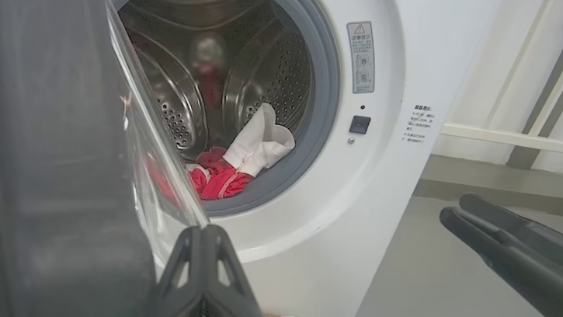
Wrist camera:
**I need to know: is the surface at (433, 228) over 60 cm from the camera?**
yes

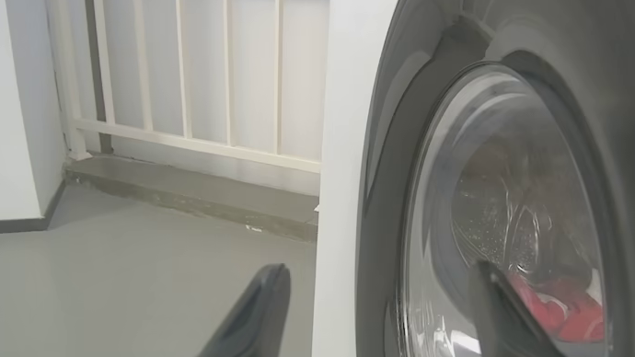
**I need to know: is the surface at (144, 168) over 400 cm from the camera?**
no

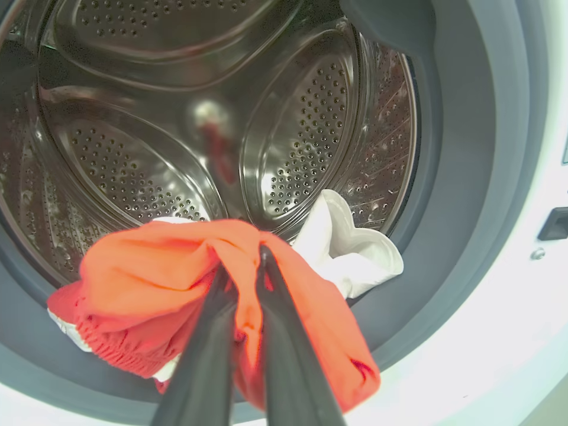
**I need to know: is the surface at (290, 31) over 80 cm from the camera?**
no

